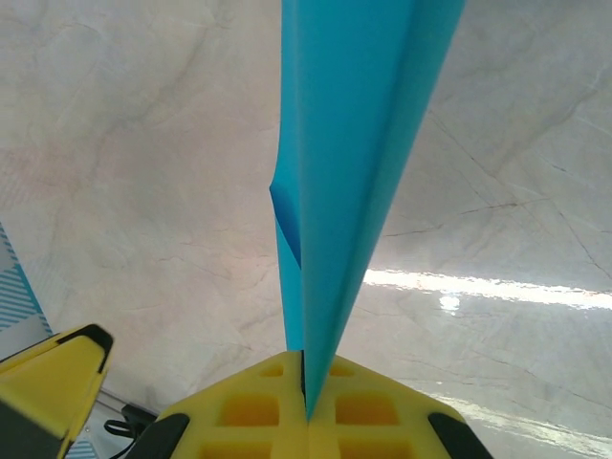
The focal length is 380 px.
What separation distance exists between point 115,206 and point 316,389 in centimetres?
33.8

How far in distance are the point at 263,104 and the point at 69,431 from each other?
7.56 inches

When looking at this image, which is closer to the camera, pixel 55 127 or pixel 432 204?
pixel 432 204

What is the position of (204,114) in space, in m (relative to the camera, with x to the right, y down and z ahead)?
(-0.065, -0.078, 0.252)

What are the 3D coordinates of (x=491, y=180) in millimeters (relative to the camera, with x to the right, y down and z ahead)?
(89, -24, 175)

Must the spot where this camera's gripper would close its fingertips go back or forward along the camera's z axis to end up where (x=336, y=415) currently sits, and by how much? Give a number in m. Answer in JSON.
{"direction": "back", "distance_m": 0.025}

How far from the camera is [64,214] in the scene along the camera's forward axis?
41.2 cm

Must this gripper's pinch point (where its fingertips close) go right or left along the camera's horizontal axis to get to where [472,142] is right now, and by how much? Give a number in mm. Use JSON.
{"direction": "right", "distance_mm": 78}

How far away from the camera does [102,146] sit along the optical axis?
326 millimetres

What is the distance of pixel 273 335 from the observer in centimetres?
30.0

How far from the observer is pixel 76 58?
0.300m

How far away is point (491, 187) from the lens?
0.578ft

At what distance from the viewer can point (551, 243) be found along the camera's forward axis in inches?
6.75

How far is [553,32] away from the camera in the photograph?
0.471 feet

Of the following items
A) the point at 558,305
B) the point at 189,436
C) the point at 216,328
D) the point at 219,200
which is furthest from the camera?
the point at 216,328

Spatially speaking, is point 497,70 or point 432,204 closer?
point 497,70

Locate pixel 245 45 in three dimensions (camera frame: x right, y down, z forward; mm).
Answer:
(-32, -107, 216)

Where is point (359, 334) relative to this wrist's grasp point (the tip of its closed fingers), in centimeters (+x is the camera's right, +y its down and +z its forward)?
(3.7, 3.5, 16.1)

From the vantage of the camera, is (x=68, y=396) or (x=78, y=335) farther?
(x=78, y=335)

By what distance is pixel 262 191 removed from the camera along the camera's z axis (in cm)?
25.0

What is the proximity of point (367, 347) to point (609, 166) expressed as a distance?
0.549 ft

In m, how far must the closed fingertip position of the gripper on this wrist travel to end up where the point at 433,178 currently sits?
0.131

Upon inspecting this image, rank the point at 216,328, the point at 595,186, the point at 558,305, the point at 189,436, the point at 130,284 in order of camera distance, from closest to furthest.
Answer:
the point at 189,436, the point at 595,186, the point at 558,305, the point at 216,328, the point at 130,284

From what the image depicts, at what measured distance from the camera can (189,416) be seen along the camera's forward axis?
0.205 feet

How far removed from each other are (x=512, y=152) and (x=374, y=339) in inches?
5.60

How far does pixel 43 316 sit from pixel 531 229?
28.05 inches

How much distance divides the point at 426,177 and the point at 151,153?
0.213 metres
